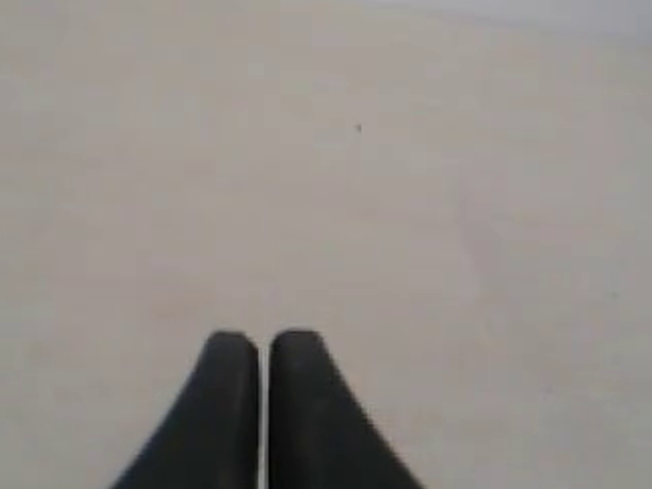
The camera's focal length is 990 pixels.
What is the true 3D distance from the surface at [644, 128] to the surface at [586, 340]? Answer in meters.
0.199 m
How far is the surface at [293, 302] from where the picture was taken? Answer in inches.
15.3 in
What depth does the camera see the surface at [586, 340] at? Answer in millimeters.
402 mm
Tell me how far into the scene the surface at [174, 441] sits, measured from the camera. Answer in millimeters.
91 mm
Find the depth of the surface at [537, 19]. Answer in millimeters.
632 mm
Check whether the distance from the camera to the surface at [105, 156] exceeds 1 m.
No
